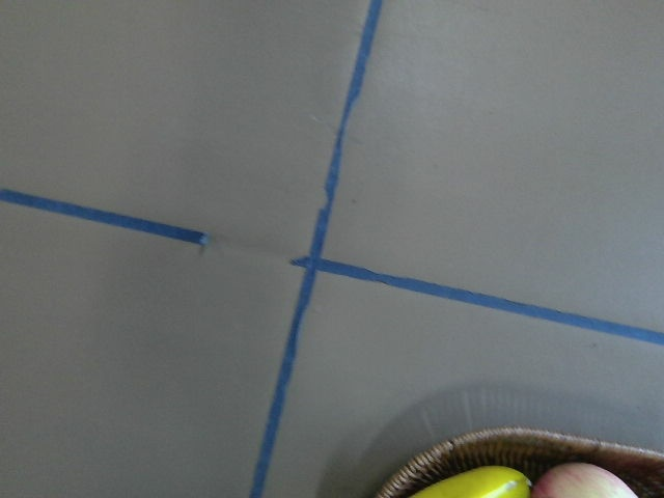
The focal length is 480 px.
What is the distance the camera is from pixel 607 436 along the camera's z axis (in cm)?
39.6

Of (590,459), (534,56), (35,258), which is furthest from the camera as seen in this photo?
(534,56)

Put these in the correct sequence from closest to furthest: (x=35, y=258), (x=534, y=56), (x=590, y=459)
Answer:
(x=590, y=459) → (x=35, y=258) → (x=534, y=56)

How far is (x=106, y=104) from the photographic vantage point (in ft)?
1.284

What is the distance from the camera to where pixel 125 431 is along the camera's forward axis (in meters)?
0.380

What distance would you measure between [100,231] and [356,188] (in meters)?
0.210

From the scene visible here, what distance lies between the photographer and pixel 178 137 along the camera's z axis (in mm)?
393

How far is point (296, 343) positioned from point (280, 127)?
0.179 metres

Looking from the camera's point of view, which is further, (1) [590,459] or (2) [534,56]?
(2) [534,56]

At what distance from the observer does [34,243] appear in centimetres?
38.4

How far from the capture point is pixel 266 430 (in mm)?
385

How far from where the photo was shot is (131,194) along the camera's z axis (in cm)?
38.9

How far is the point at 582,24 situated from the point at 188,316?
415 millimetres

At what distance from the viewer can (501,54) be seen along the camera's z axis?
408 millimetres

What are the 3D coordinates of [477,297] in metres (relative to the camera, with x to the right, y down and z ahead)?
(0.120, 0.041, 0.398)

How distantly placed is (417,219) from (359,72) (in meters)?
0.133

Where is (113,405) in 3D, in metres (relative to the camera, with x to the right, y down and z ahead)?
(-0.175, 0.125, 0.381)

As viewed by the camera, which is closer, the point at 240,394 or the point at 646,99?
the point at 240,394

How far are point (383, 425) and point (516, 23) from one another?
1.170 feet

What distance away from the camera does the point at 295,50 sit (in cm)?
40.0

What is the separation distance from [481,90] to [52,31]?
14.16 inches

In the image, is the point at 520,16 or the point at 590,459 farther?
the point at 520,16

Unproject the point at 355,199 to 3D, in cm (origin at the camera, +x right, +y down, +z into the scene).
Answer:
(1.8, -3.9, 39.7)
